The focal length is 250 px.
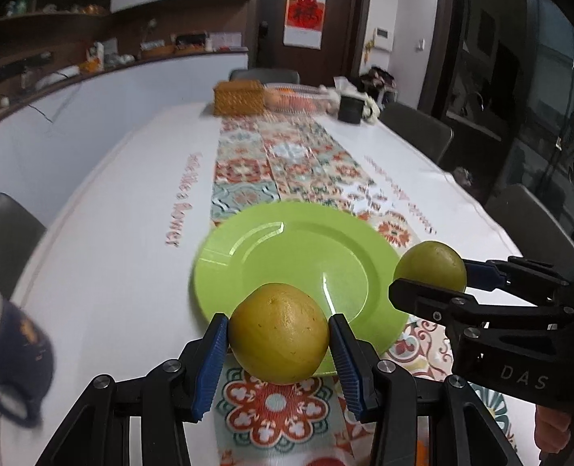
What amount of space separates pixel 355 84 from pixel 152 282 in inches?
90.34

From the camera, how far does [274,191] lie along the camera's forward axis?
380 mm

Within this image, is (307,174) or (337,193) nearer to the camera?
(337,193)

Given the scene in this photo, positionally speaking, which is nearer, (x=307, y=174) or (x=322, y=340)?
(x=322, y=340)

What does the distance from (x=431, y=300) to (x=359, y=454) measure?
13.4 centimetres

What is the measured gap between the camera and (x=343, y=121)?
0.778 metres

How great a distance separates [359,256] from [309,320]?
19.5cm

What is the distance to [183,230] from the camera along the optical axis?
0.964 feet

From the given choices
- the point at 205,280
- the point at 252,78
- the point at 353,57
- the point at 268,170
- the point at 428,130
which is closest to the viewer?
the point at 205,280

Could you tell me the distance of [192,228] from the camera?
29.9cm

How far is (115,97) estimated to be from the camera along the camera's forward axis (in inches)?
45.75

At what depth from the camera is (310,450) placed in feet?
0.423

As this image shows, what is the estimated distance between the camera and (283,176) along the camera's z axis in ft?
1.372

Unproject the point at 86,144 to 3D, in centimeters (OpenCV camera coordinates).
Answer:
(-102.6, -49.5, 91.9)

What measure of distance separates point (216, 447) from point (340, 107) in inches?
35.17

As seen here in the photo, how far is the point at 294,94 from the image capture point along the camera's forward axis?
2.405 feet

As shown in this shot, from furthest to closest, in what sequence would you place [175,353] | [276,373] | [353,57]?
[353,57] > [175,353] > [276,373]

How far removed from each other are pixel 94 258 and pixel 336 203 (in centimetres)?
34.9

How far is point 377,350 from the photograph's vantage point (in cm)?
17.9

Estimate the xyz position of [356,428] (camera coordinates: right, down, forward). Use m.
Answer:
(0.056, 0.150, 0.143)

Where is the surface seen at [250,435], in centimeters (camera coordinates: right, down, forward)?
(-2.5, 14.6, 13.4)

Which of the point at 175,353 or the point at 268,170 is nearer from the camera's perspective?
the point at 175,353
